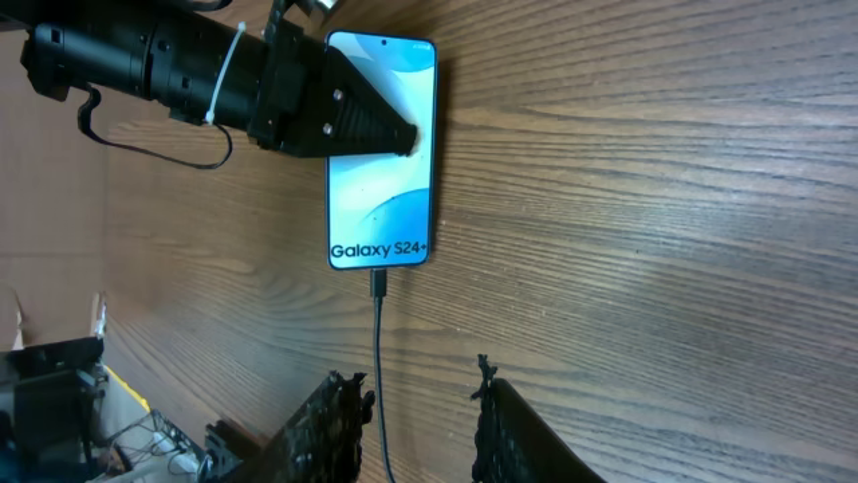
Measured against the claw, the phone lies left.
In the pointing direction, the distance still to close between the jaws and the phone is 8.7 inches.
